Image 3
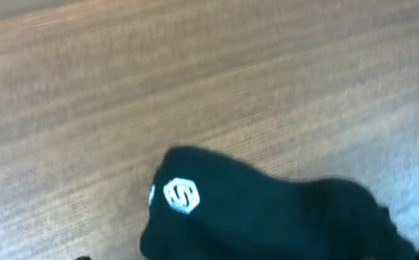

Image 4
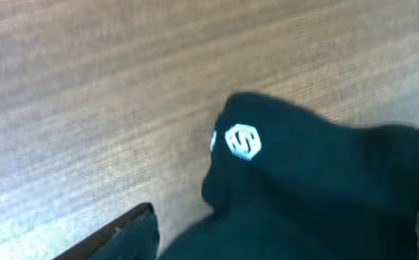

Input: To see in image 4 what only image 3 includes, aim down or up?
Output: up
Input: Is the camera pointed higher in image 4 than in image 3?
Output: no
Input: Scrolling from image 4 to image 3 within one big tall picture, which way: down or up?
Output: up
